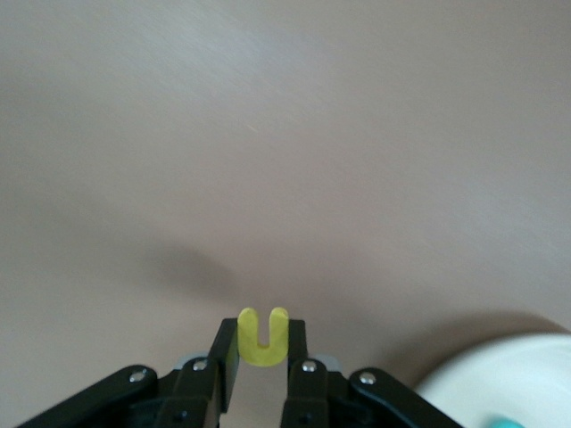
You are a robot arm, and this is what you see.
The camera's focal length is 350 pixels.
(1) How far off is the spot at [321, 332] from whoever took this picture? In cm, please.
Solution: 22.0
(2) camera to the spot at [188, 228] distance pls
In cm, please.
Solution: 20.8
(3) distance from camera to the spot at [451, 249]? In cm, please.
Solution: 21.5
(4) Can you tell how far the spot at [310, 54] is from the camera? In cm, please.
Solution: 19.8
